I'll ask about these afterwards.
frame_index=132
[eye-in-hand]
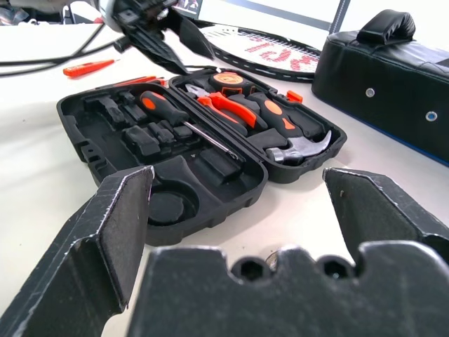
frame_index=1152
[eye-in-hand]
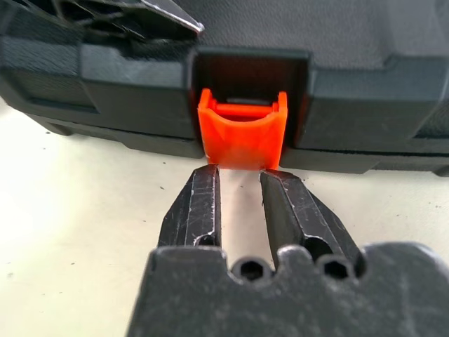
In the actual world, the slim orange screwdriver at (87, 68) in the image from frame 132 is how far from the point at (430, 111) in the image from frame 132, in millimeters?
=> approx. 527 mm
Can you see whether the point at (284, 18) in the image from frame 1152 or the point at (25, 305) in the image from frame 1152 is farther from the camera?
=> the point at (25, 305) in the image from frame 1152
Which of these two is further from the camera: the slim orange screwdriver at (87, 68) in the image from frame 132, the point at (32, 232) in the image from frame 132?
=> the slim orange screwdriver at (87, 68) in the image from frame 132
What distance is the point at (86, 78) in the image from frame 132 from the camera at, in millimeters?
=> approx. 448 mm
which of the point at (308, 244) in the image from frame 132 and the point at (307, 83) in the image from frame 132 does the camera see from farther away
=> the point at (307, 83) in the image from frame 132
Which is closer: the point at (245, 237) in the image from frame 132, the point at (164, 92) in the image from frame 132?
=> the point at (245, 237) in the image from frame 132
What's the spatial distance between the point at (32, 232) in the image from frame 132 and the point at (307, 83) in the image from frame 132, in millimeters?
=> approx. 526 mm
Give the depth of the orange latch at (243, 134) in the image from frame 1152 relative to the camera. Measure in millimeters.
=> approx. 82 mm
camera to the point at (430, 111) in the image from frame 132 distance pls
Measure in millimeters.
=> approx. 377 mm
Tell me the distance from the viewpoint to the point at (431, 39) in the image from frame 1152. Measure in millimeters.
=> approx. 77 mm
